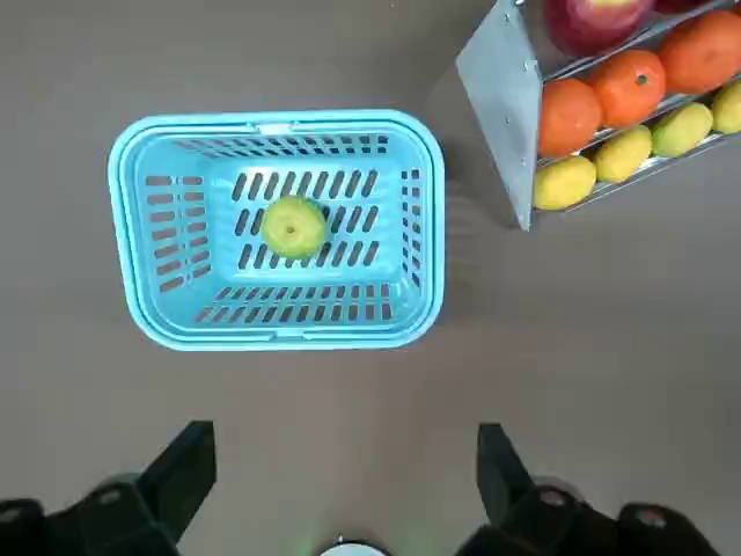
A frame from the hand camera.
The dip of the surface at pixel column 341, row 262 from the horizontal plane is 1°.
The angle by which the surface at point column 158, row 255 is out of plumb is 4°.
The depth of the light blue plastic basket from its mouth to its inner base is 17.9cm.
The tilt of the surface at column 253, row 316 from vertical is 6°.
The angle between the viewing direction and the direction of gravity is 12°.
